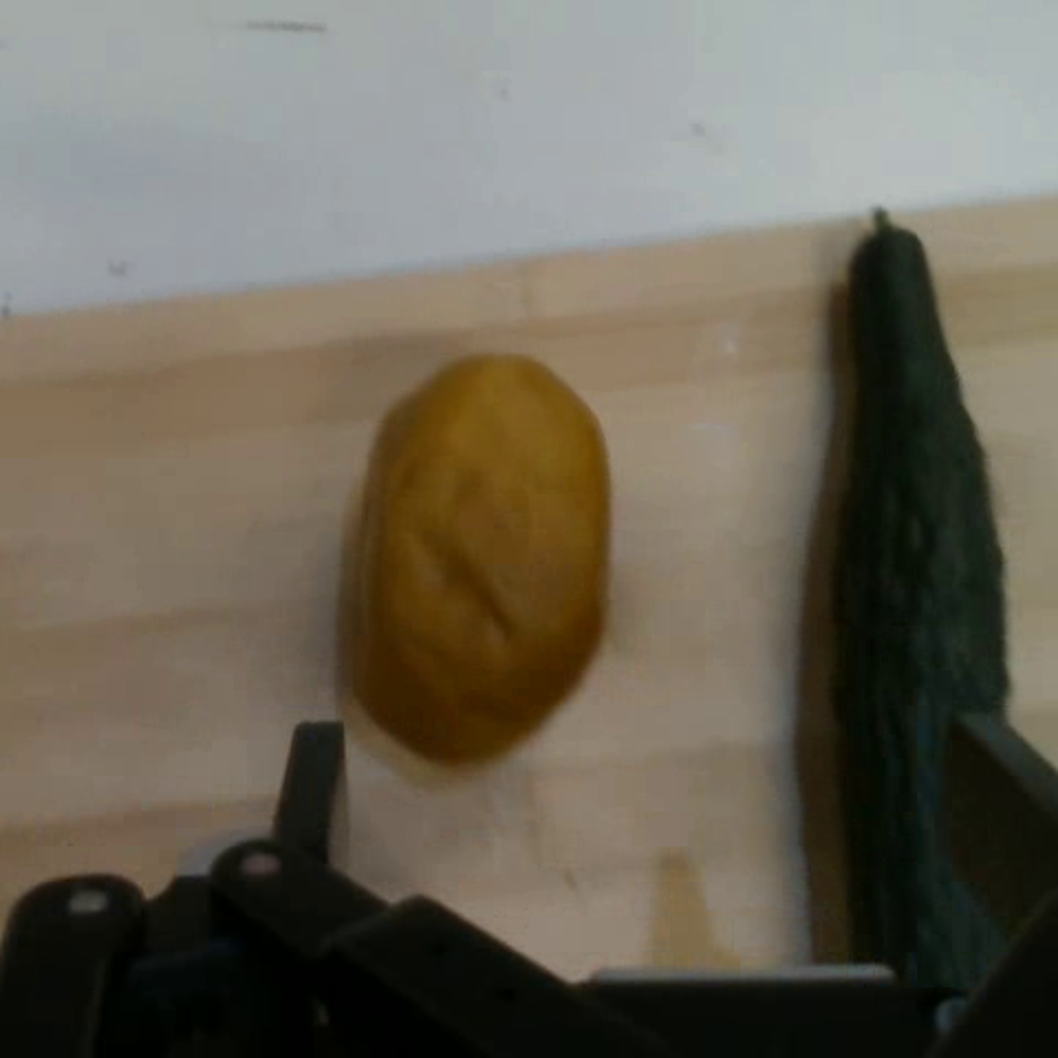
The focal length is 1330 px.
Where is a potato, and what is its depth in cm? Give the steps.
Pixel: (483, 549)
Edge pixels: (457, 767), (498, 355)
Size in pixels = sqrt((498 - 457)**2 + (767 - 355)**2) = 414 px
Real size ~ 8.9 cm
Depth = focal length * real size / size in pixels = 1330 * 8.9 / 414 = 28.6 cm
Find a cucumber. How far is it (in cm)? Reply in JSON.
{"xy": [918, 598], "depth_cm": 28.3}
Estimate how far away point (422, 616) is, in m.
0.266
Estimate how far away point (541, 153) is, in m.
0.378
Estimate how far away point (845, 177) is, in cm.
37.0
